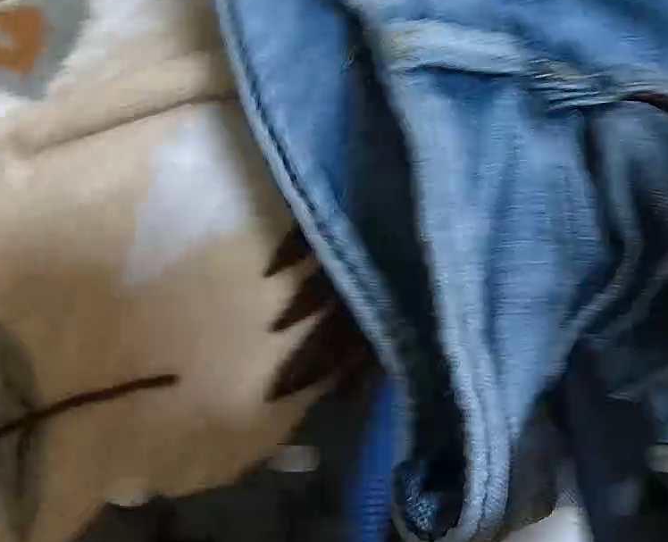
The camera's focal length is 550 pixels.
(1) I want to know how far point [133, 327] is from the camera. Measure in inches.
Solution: ~5.2 in
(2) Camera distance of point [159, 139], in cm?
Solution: ~15.1 cm
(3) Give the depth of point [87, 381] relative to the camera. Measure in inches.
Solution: ~5.0 in
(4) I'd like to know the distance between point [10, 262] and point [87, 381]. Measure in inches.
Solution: ~1.7 in
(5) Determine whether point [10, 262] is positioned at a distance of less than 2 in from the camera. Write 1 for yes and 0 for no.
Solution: 0
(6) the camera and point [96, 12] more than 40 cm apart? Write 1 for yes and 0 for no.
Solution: 0
